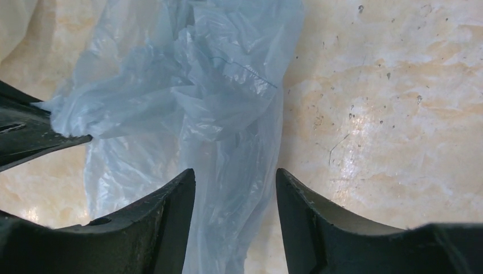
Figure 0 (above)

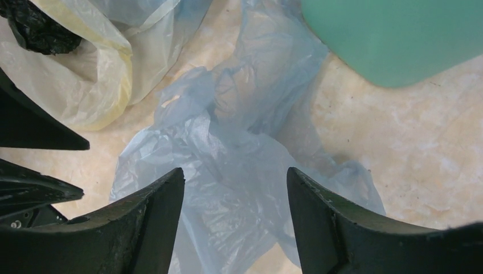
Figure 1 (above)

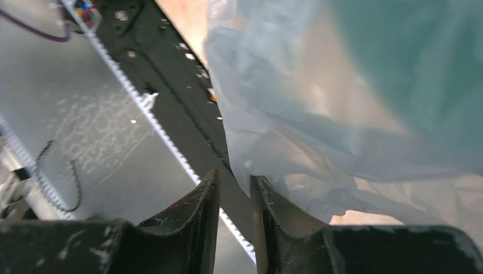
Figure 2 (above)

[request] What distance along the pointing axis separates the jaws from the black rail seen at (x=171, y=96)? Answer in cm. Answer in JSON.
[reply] {"value_cm": 20.5}
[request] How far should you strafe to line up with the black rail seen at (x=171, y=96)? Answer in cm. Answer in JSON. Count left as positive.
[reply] {"left_cm": 10.1}
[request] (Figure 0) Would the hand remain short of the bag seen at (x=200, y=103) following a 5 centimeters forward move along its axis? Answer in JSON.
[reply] {"value": true}
